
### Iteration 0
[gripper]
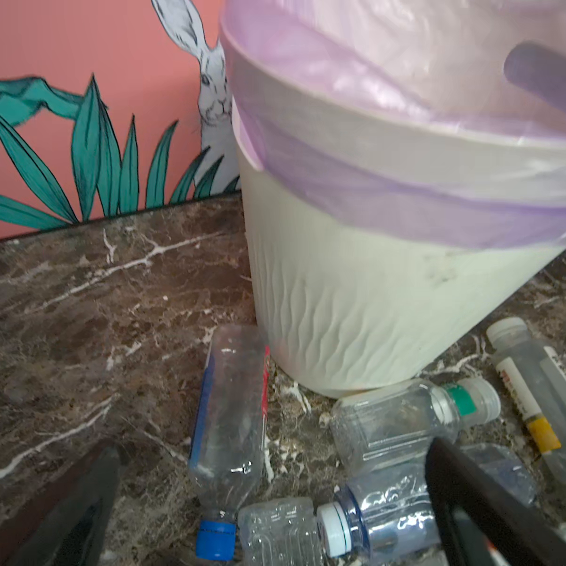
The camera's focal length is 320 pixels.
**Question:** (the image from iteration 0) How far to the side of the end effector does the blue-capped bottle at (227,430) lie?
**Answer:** Left: 1.3 inches.


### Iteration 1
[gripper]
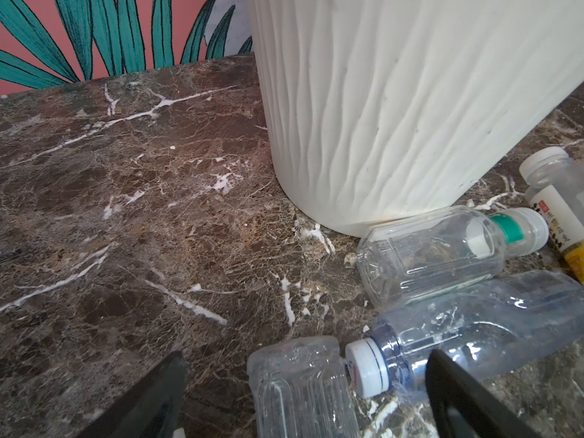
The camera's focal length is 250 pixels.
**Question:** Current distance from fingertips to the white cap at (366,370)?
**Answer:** Around 3.5 inches.


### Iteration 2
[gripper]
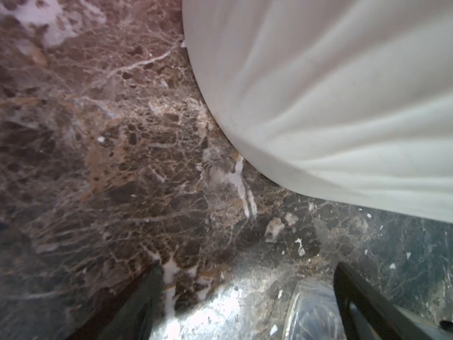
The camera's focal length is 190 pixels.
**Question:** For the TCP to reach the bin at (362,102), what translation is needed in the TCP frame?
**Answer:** Right: 1.0 inches, up: 3.2 inches and back: 0.8 inches.

